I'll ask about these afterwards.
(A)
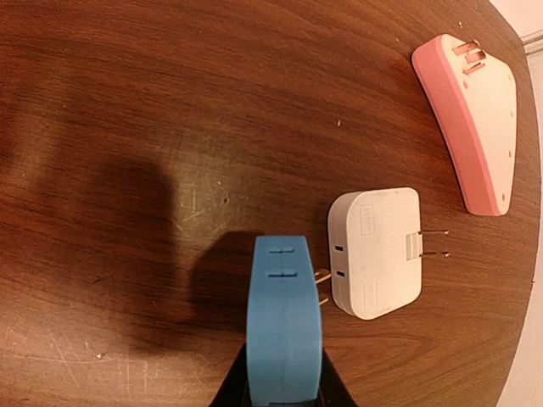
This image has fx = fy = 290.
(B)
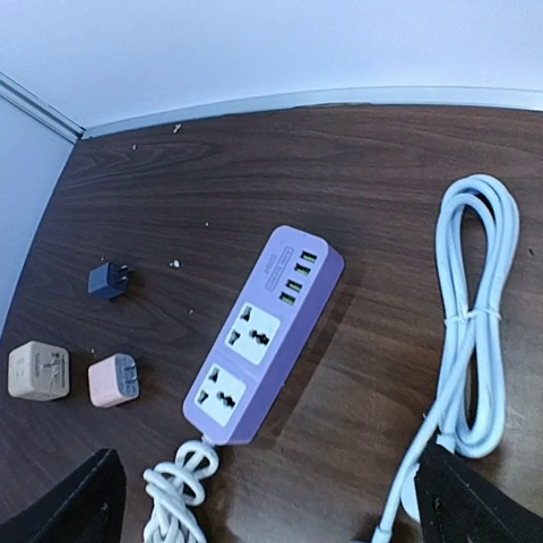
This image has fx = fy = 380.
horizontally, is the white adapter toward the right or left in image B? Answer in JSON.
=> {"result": "left"}
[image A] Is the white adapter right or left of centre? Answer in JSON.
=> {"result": "right"}
